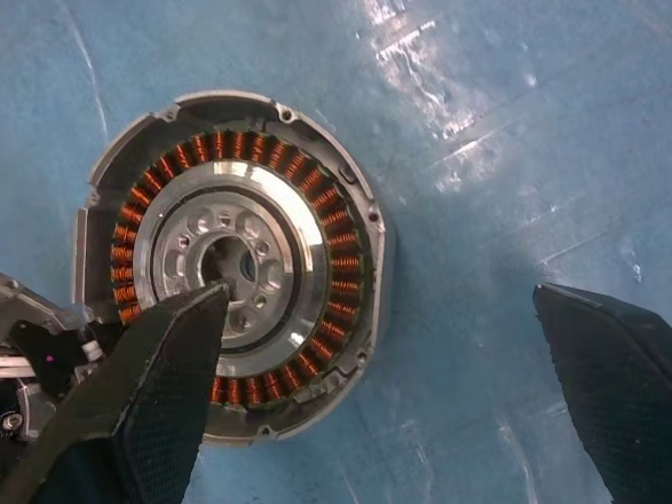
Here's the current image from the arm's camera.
What's the camera depth reading for the point at (125, 339)?
Answer: The depth is 7.3 centimeters.
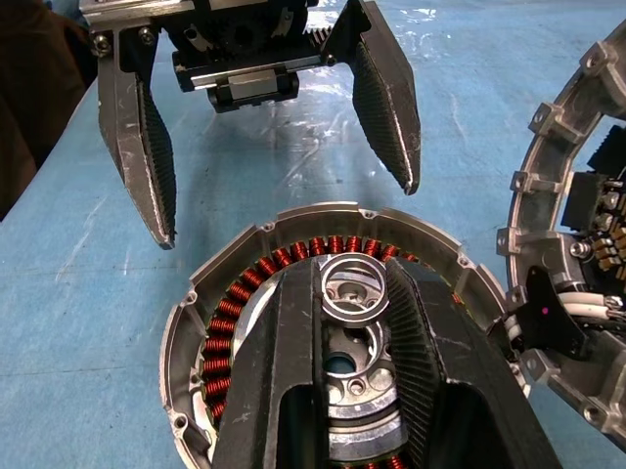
What's the camera depth reading for the point at (284, 269)?
Answer: The depth is 12.1 centimeters.
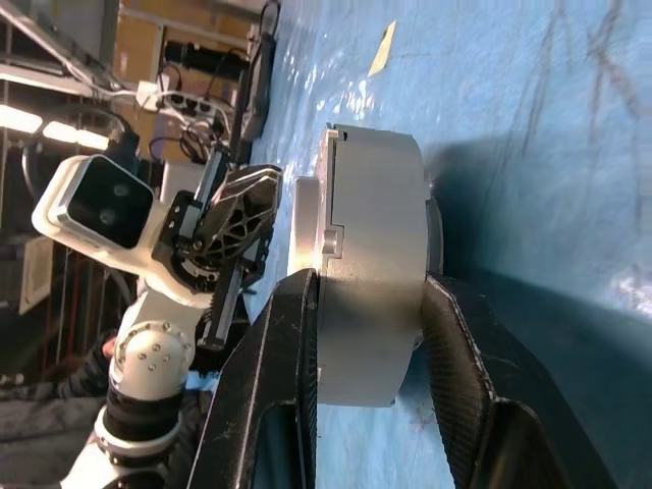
What's the camera depth reading for the point at (599, 303)?
Answer: The depth is 8.2 centimeters.
